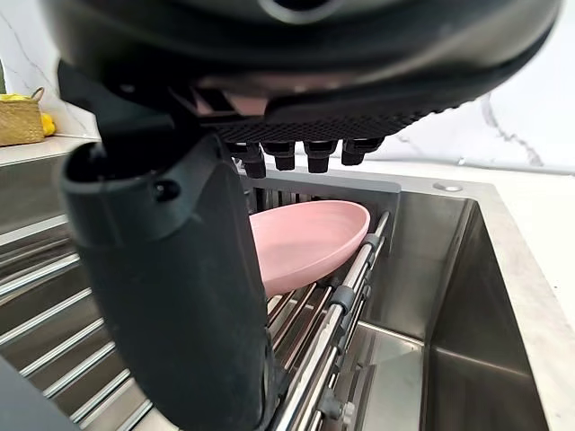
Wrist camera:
1. please estimate depth for the spot at pixel (327, 129)
Options: 0.11 m | 0.08 m
0.08 m
2. How long would a straight line from the spot at pixel (536, 400) to the spot at pixel (36, 241) be?
Options: 0.70 m | 0.34 m
0.34 m
3. What depth does the camera see the spot at pixel (18, 280) at?
Options: 0.22 m | 0.10 m
0.22 m
